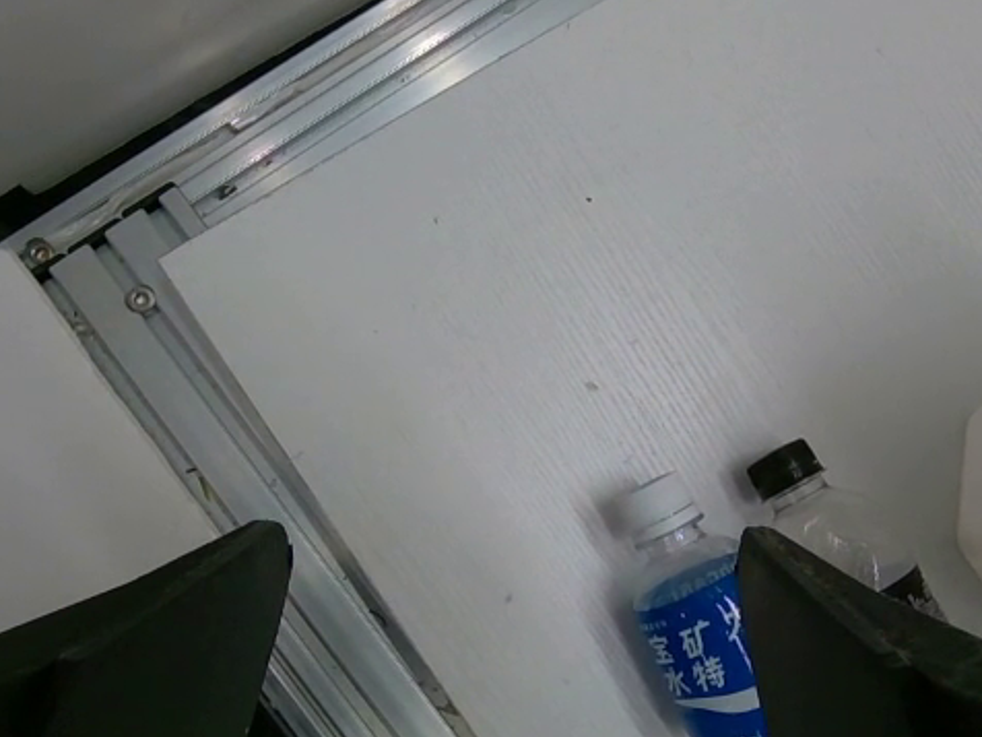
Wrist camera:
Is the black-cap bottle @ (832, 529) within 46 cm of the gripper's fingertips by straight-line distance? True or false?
true

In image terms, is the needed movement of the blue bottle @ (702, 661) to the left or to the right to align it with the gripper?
left

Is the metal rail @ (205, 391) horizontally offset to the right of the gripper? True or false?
false

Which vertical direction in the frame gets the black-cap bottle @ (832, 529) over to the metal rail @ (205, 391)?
up

